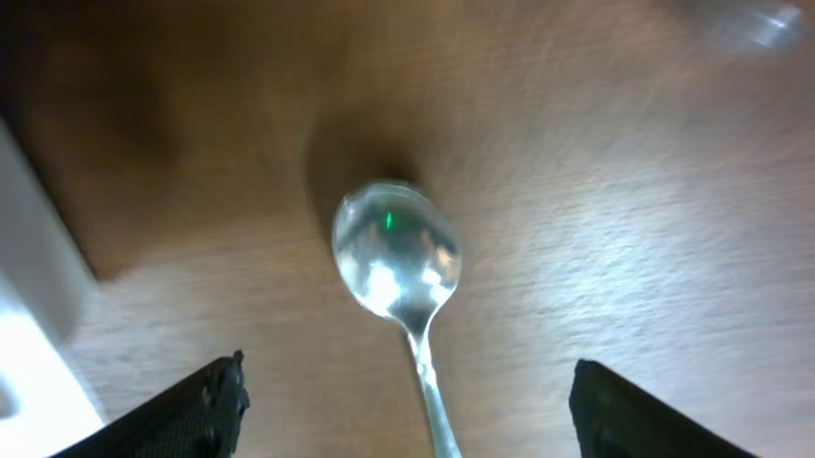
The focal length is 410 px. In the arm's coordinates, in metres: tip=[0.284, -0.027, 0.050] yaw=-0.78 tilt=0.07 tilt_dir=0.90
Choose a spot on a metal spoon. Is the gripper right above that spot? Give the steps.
Metal spoon: pixel (395, 241)
Going straight down, the gripper lands at: (405, 289)
Offset right in the picture ≈ -0.002 m
Offset up in the picture ≈ 0.016 m
Picture right, in the arm's axes = (cos(yaw), sin(yaw)) = (cos(-0.78), sin(-0.78)) = (0.711, -0.703)
Picture up, in the arm's axes = (-sin(yaw), cos(yaw)) = (0.703, 0.711)
Move = offset right × picture right + offset up × picture up = -0.002 × (0.711, -0.703) + 0.016 × (0.703, 0.711) = (0.010, 0.013) m
Target = tip + move = (0.284, -0.027) + (0.010, 0.013) = (0.294, -0.014) m
Length of the move = √(0.010² + 0.013²) = 0.016 m
Lined up (within 0.02 m)? 0.016 < 0.02, so yes
